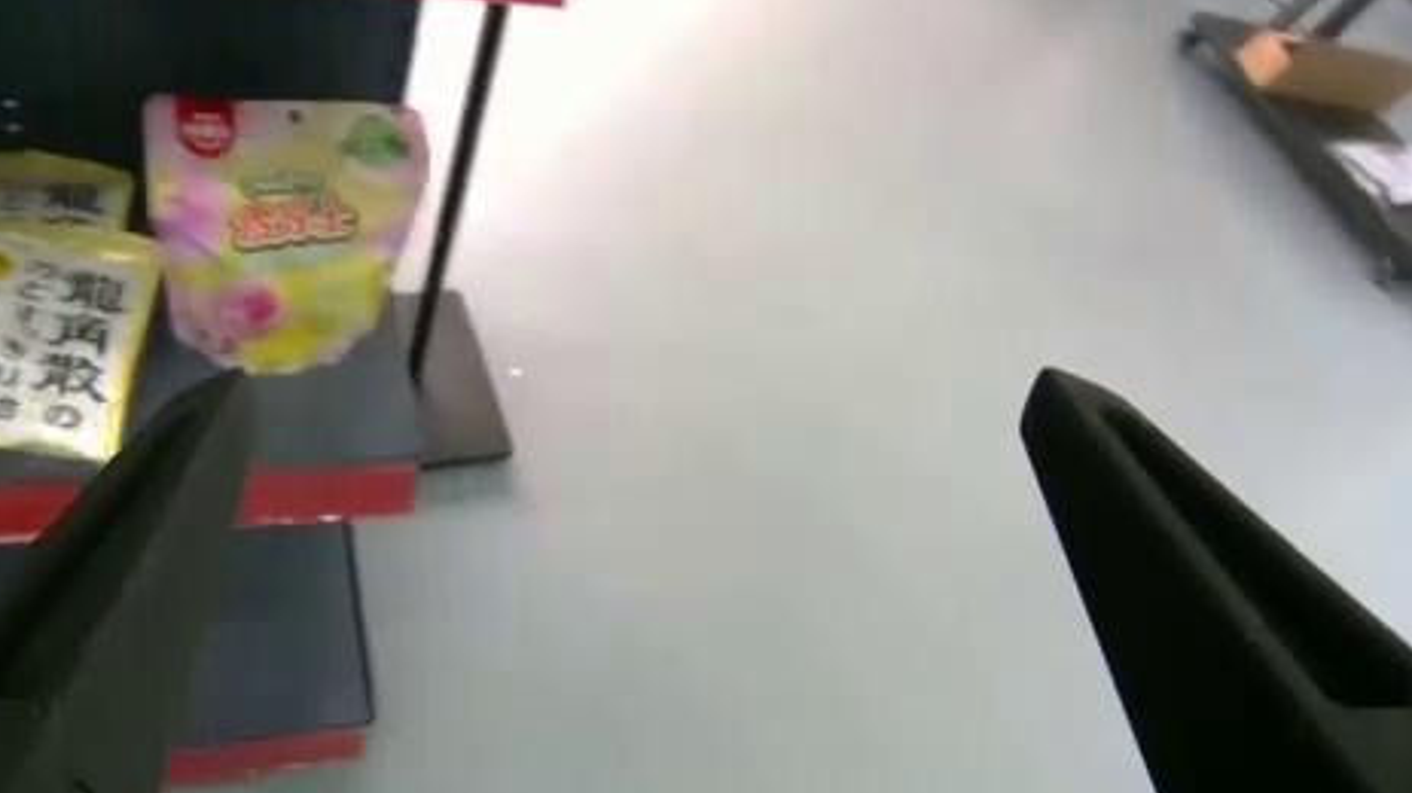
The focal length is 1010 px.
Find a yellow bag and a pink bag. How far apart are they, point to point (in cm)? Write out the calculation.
Yellow bag: pixel (28, 303), depth ≈ 68.3 cm
Pink bag: pixel (282, 227), depth ≈ 64.6 cm
Difference across the image ≈ 18.9 cm
Depth difference = 68.3 − 64.6 = 3.7 cm
Distance = √(difference across the image² + depth difference²) = √(18.9² + 3.7²) = 19.3 cm
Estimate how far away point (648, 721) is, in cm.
124.4
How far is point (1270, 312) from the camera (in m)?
2.31
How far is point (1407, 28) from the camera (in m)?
3.56
